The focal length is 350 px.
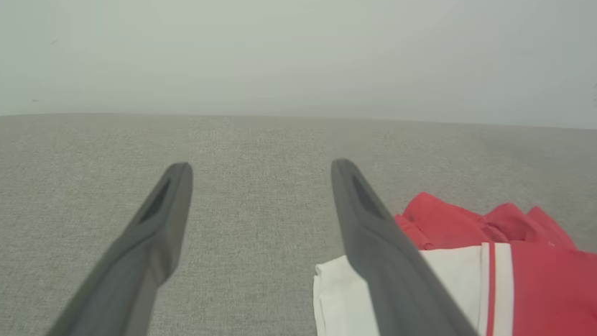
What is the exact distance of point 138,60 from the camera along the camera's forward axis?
59.0 cm

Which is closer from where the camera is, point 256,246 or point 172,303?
point 172,303

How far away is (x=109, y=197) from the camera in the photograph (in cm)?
31.4

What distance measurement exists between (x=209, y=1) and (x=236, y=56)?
0.10m

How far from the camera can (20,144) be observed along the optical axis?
0.38m

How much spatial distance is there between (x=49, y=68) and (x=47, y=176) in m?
0.36

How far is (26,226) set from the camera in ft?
0.91

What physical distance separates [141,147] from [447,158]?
35.5 centimetres

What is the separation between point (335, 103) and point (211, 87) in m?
0.24

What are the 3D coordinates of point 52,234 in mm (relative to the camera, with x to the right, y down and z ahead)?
(-200, 54, 274)

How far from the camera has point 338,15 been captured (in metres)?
0.58

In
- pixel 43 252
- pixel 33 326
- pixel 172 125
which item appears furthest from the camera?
pixel 172 125

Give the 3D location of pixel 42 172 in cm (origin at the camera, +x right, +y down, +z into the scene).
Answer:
(-25.7, 0.5, 33.5)

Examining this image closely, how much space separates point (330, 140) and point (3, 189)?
1.134 ft

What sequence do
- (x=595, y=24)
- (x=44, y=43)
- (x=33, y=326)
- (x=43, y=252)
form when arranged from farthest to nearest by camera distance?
(x=595, y=24), (x=44, y=43), (x=43, y=252), (x=33, y=326)

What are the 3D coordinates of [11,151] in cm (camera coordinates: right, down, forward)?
(-31.8, -1.8, 36.4)

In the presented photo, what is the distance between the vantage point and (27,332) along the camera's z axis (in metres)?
0.21

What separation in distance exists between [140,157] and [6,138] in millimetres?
177

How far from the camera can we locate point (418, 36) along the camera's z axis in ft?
2.05

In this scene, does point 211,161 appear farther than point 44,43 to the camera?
No

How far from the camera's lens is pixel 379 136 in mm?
461

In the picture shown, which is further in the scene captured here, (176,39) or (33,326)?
(176,39)

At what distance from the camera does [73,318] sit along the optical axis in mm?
60
